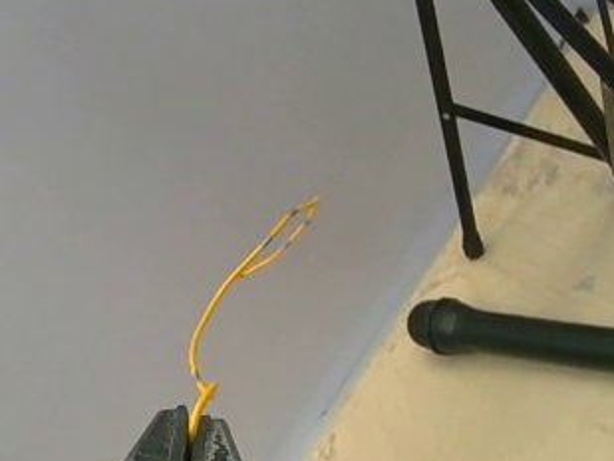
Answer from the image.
Q1. Next: the spot at column 352, row 34 or the spot at column 90, row 436, which is closer to the camera?
Options: the spot at column 90, row 436 | the spot at column 352, row 34
A1. the spot at column 90, row 436

Q2. i need the depth for the spot at column 86, row 310
Options: 25.1 in | 51.0 in
A2. 25.1 in

Q3. need distance the spot at column 271, row 122 to the spot at column 352, row 34
Options: 9.5 in | 4.7 in
A3. 4.7 in

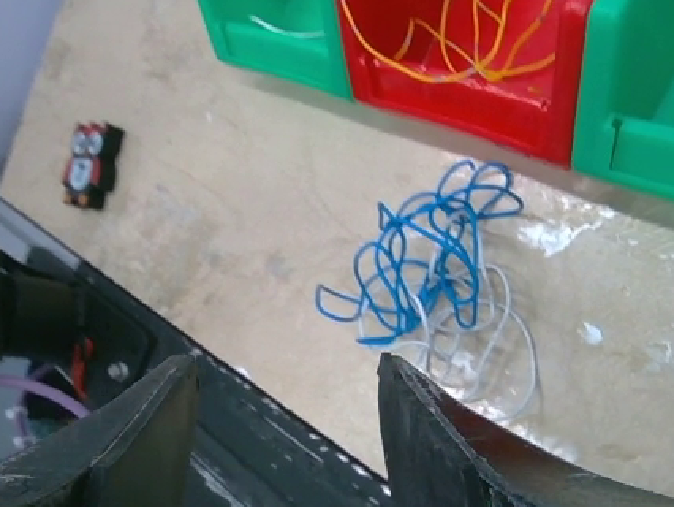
Q4. Next: the spot at column 385, row 56 or the spot at column 326, row 141, which is closer to the camera?
Options: the spot at column 385, row 56 | the spot at column 326, row 141
A4. the spot at column 385, row 56

Q5. i need the depth for the spot at column 592, row 411
Options: 6.5 in | 10.3 in | 4.0 in
A5. 10.3 in

Q6. need distance the spot at column 644, row 10 to the spot at column 592, row 411
Options: 4.0 in | 6.0 in
A6. 6.0 in

